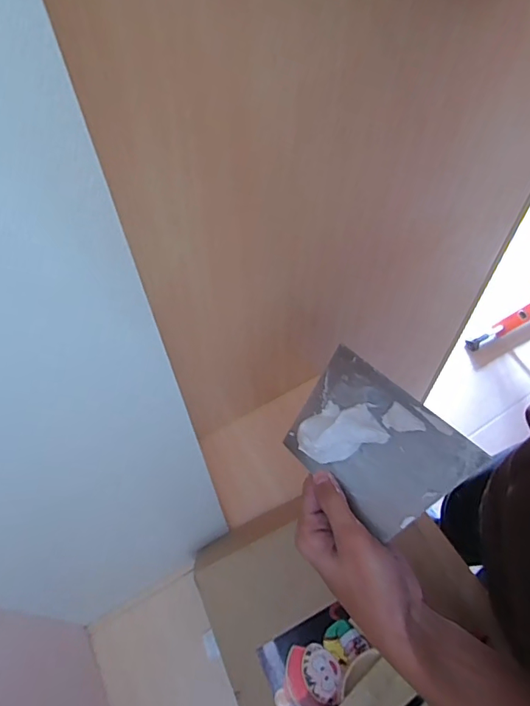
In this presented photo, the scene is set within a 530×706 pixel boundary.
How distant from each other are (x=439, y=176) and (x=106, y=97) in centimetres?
37.8

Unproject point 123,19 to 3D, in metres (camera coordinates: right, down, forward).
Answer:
(-0.078, -0.185, 0.248)

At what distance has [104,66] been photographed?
26.1 centimetres

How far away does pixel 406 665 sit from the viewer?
312 millimetres

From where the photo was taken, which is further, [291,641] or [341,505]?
[291,641]

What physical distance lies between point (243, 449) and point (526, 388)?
4.286 ft

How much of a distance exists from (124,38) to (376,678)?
53.7 centimetres

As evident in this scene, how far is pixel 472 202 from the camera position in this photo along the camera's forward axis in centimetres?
55.9

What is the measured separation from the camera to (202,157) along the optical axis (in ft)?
1.100

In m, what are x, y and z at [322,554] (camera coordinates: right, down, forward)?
(0.041, 0.144, 0.330)

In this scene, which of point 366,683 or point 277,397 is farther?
point 277,397

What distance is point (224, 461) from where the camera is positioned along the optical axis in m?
0.635

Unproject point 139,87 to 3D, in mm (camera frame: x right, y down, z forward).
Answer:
(-78, -165, 279)

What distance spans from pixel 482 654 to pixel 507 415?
4.330 feet

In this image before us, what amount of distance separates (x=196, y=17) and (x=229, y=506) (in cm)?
51.8

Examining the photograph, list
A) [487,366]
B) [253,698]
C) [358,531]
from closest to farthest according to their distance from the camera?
1. [358,531]
2. [253,698]
3. [487,366]

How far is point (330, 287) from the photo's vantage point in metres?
0.560

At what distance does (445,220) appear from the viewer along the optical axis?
0.566 meters

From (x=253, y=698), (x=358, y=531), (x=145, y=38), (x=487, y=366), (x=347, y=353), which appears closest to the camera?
(x=145, y=38)

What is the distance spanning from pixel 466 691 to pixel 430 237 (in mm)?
468

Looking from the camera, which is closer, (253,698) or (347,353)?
(347,353)

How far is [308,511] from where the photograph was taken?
0.351 m

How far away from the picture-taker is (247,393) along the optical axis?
636 mm
